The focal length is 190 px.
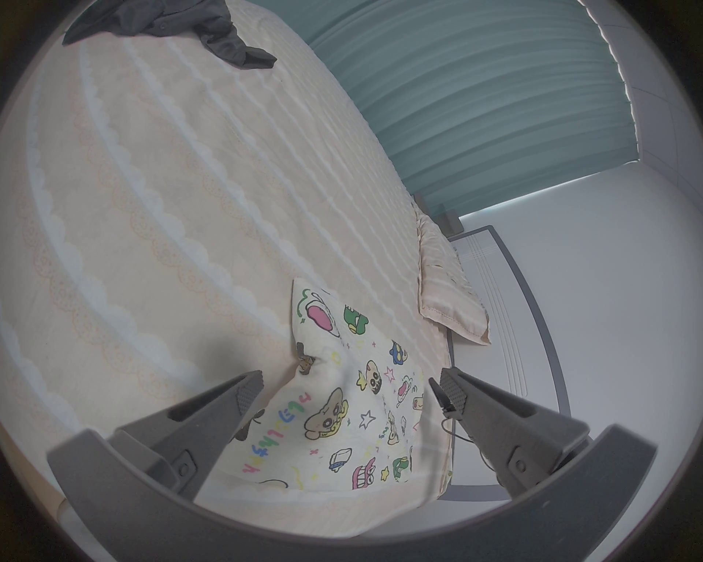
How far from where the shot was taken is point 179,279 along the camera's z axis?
111mm

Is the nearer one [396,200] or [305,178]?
[305,178]

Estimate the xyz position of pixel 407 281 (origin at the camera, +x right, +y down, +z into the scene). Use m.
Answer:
(0.161, 0.002, 0.526)

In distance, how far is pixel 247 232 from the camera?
6.69 inches

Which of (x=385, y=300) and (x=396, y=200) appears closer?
(x=385, y=300)

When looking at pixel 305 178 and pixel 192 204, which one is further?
pixel 305 178

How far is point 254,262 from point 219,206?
6.3cm

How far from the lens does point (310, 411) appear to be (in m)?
0.125

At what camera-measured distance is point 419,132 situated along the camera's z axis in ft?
3.522

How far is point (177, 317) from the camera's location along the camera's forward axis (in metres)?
0.104

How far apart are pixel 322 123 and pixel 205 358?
1.726ft

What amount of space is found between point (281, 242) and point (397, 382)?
0.259 meters

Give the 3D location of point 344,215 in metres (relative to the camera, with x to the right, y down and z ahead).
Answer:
(-0.012, -0.119, 0.335)

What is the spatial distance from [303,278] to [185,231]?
0.129m

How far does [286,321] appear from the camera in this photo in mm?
183

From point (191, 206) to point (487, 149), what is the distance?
1.706 m

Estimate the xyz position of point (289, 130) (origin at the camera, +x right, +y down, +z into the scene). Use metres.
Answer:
(-0.106, -0.260, 0.266)

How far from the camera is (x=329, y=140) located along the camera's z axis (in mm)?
385

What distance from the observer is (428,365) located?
51.3cm

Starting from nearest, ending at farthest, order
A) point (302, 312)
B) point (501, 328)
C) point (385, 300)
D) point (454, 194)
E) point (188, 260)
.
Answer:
point (188, 260), point (302, 312), point (385, 300), point (501, 328), point (454, 194)

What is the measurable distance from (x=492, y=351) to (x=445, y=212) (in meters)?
1.240

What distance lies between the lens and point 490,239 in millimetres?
1053

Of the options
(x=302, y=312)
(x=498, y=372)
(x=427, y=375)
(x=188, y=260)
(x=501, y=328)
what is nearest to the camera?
(x=188, y=260)
